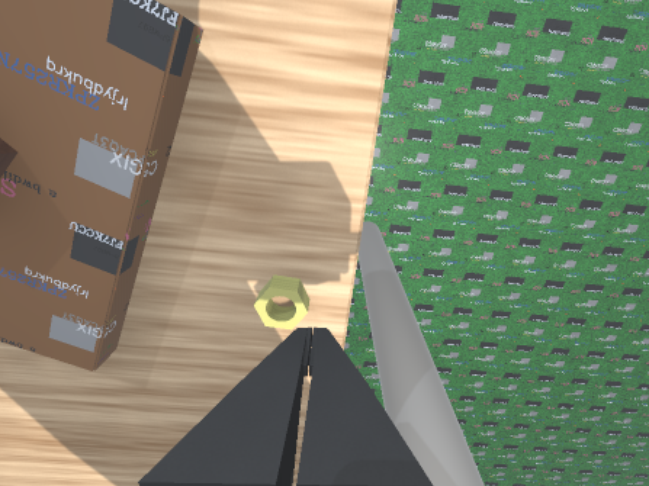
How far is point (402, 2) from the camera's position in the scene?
770mm

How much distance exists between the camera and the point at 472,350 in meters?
1.217

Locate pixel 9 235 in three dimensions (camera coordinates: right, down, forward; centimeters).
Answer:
(-14.6, -0.3, 14.2)

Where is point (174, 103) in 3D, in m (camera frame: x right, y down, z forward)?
(-0.064, -0.060, 0.127)

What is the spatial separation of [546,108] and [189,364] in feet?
3.664

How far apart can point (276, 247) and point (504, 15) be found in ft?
3.319

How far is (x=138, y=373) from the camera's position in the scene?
7.85 inches

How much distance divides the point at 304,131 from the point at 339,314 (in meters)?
0.105

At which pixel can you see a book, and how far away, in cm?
(76, 144), 12.4 cm

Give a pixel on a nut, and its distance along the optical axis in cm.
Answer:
[280,312], 17.0 cm

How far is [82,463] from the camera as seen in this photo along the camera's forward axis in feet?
0.784

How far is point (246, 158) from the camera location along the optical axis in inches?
5.60

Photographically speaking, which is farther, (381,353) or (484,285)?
(484,285)

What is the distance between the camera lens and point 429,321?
3.827ft

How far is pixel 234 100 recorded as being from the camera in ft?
0.435

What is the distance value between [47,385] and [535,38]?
1176 mm

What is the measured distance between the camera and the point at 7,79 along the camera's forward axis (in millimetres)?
116
